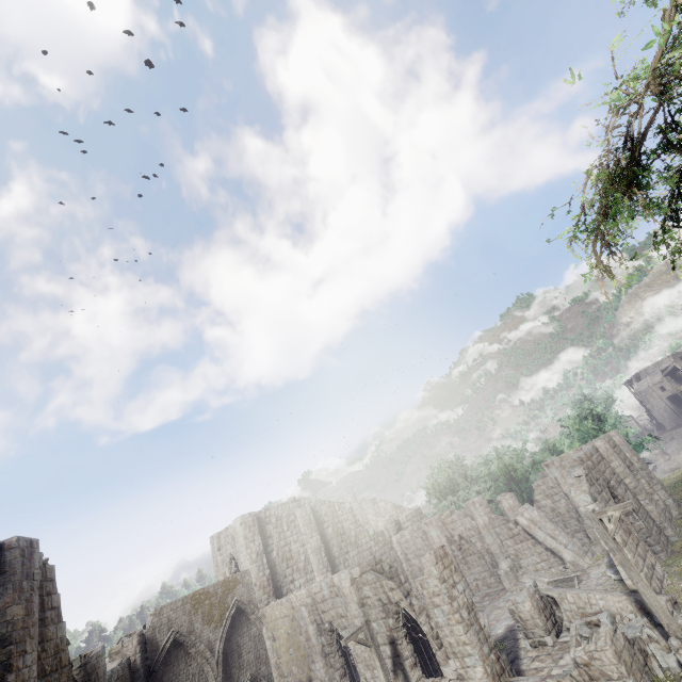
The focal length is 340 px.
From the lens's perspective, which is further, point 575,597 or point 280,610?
point 280,610

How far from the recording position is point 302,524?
2794cm

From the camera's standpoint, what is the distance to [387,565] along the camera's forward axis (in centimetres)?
1920

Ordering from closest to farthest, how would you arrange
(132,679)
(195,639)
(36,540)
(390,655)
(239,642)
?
1. (36,540)
2. (390,655)
3. (132,679)
4. (195,639)
5. (239,642)

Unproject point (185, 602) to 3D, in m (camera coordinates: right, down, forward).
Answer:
(-9.25, 15.61, 20.34)

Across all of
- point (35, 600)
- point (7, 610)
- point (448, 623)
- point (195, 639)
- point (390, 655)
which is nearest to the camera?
point (7, 610)

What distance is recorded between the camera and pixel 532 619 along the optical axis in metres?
15.7

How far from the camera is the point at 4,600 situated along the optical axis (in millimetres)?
10469

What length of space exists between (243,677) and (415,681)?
38.5ft

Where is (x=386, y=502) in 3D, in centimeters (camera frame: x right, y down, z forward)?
(528, 1882, 3975)

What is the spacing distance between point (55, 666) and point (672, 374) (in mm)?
89589

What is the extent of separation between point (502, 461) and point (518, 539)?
35.6 ft

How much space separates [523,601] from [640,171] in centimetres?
2001

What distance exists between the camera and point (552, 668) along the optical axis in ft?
44.6

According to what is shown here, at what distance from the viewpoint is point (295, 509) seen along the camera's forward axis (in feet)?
94.6

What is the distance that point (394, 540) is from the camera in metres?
32.4

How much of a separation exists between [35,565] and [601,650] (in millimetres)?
18392

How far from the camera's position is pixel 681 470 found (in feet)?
110

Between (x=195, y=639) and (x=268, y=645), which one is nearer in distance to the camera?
(x=195, y=639)

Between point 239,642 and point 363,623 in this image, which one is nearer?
point 363,623

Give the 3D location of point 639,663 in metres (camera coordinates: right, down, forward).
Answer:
(9.00, 9.70, 10.27)

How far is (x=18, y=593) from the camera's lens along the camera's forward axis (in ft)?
35.2

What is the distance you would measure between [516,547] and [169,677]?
23.2 metres
